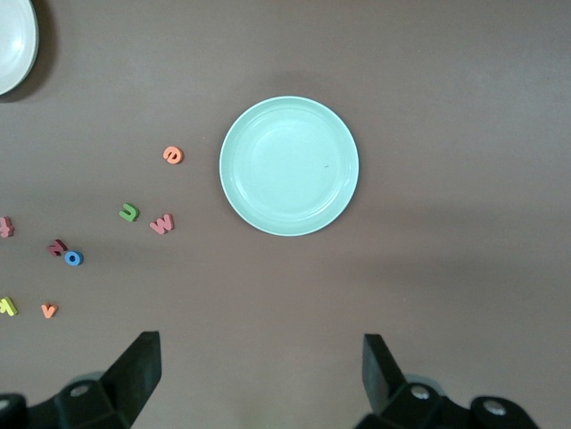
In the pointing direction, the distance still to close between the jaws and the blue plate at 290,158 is 35.9 cm.
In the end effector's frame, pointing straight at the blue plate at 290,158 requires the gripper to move up.
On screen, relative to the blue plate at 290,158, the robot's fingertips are lower.
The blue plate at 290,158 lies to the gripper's right.
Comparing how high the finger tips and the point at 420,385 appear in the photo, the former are higher.
